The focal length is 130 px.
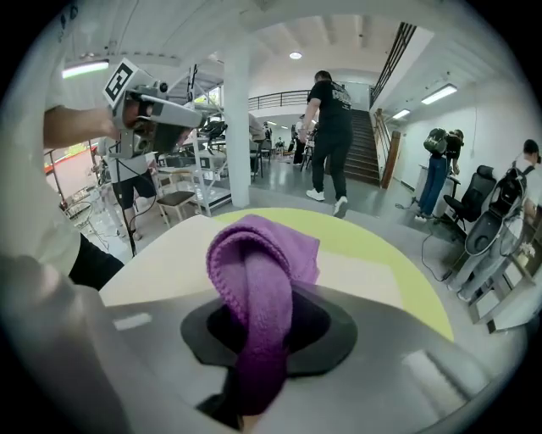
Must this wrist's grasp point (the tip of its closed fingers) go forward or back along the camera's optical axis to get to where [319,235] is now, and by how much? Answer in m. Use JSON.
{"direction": "forward", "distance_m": 0.180}

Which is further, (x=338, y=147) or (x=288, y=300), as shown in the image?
(x=338, y=147)

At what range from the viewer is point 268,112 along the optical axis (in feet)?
18.77

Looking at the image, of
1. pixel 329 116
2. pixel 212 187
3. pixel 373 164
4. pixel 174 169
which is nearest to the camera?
pixel 329 116

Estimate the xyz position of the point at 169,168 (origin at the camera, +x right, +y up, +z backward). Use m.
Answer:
(-1.826, 0.878, -1.861)

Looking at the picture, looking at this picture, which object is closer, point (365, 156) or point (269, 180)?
point (269, 180)

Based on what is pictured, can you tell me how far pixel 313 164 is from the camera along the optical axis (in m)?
1.34

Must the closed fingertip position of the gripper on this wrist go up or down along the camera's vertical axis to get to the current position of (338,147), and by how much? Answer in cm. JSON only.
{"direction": "up", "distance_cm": 74.4}

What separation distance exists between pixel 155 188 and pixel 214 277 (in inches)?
78.04

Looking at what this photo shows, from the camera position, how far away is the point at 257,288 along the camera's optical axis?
0.233 ft

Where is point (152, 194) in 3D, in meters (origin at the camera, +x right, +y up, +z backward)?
(-1.524, 0.289, -1.282)

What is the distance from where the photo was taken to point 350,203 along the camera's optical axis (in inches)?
59.89

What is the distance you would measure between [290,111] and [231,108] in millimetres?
5805

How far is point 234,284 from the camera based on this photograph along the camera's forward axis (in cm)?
7.3

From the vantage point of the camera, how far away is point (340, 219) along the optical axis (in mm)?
328

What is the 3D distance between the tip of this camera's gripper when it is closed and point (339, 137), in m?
1.38

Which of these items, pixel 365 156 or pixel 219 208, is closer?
pixel 219 208

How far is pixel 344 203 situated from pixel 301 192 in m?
0.65

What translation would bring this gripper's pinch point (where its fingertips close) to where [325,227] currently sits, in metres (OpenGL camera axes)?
(0.145, 0.026, -0.202)

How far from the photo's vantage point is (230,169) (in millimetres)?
1702

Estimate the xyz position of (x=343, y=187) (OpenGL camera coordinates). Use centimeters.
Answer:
(78.0, 31.5, -125.3)

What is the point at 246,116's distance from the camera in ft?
4.54

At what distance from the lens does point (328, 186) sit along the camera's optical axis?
2.10 metres

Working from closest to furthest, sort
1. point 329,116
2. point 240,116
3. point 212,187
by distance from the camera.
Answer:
point 329,116 → point 240,116 → point 212,187

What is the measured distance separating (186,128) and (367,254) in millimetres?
404

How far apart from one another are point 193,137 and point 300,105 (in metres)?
6.32

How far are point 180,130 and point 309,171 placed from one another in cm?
330.4
